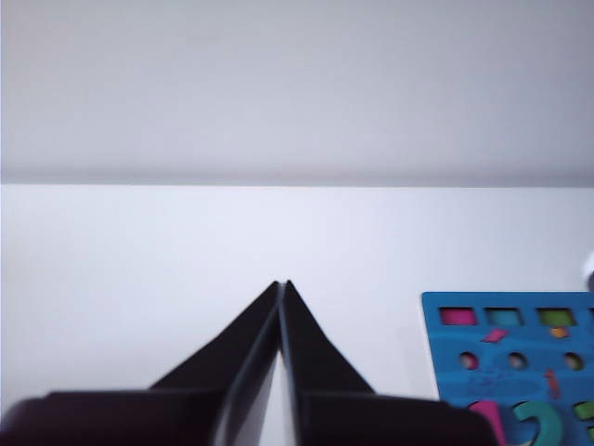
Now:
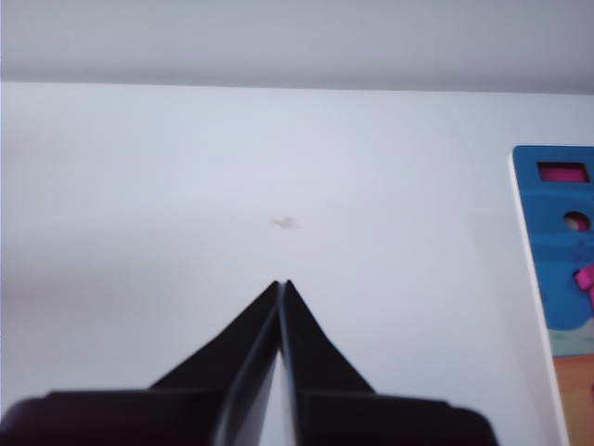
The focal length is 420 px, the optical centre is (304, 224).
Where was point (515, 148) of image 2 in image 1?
[423, 294]
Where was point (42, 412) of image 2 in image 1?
on the gripper
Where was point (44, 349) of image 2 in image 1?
out of view
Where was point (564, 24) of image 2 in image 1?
[470, 144]
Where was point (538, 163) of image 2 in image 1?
[439, 308]
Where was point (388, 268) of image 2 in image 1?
hidden
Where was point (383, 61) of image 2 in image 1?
[326, 172]
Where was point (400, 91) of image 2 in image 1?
[342, 194]
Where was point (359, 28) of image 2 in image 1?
[303, 148]
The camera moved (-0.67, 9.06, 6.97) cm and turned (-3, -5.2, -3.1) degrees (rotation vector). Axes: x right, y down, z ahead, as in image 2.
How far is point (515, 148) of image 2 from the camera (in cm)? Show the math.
Same point in image 1: (423, 294)
Lens distortion: small
Corrected for the turn = (423, 294) rotated by (3, 5.2, 3.1) degrees = (461, 281)
Parallax in y = 281 - 148 = 133 px
Pixels from centre = 281 - 224 = 57 px
Depth = (focal length · move down - pixels from centre · move ahead) / parallax = (420 · 9.06 - 57 · 6.97) / 133 = (3805.2 - 397.29) / 133 = 3407.91 / 133 = 25.6 cm
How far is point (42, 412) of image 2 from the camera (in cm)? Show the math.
Same point in image 1: it moves with the camera, so can't triangulate
Estimated depth ≈ 4.2 cm
